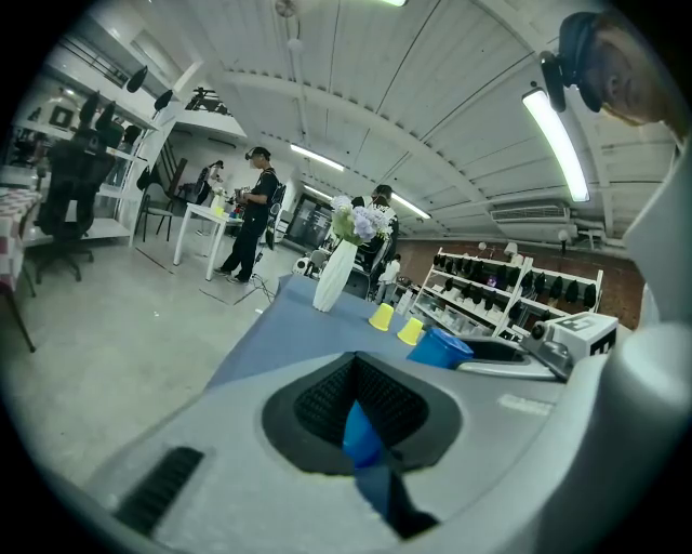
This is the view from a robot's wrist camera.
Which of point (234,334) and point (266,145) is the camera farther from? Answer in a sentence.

Of point (234,334) and point (266,145), the camera is farther from point (266,145).

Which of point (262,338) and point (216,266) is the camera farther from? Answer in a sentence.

Of point (262,338) and point (216,266), the camera is farther from point (216,266).

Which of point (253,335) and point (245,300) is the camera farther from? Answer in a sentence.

Of point (253,335) and point (245,300), the camera is farther from point (245,300).

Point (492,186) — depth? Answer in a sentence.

Point (492,186) is at a depth of 1.93 metres.

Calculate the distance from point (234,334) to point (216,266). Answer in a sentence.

The 3D distance between point (234,334) and point (216,266) comes to 1.45 metres.

